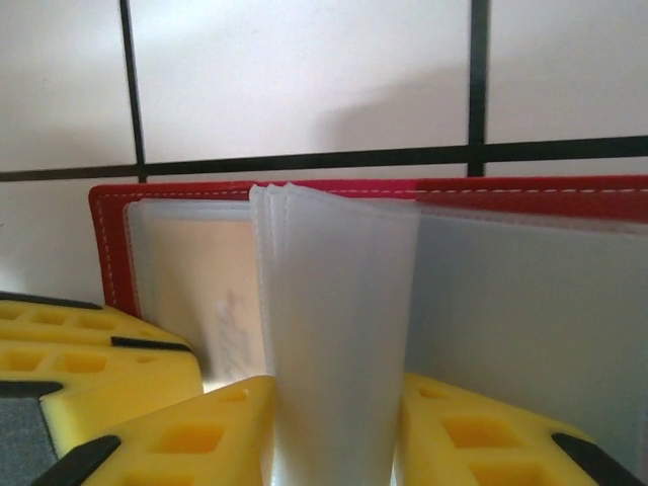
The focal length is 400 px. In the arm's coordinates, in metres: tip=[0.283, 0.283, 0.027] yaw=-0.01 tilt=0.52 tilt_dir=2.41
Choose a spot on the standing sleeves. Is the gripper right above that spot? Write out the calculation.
Standing sleeves: pixel (339, 334)
Spot straight below the gripper: (339, 386)
Error right in the picture ≈ 0.000 m
Error up in the picture ≈ 0.013 m
Picture right, in the arm's axes = (cos(yaw), sin(yaw)) = (cos(-0.01), sin(-0.01)) = (1.000, -0.010)
Picture up, in the arm's axes = (-sin(yaw), cos(yaw)) = (0.010, 1.000)
Move = error right × picture right + error up × picture up = 0.000 × (1.000, -0.010) + 0.013 × (0.010, 1.000) = (0.000, 0.013) m
Goal = tip + move = (0.283, 0.283) + (0.000, 0.013) = (0.283, 0.296) m
Length of the move = √(0.000² + 0.013²) = 0.013 m
Lined up (within 0.02 m)? 0.013 < 0.02, so yes
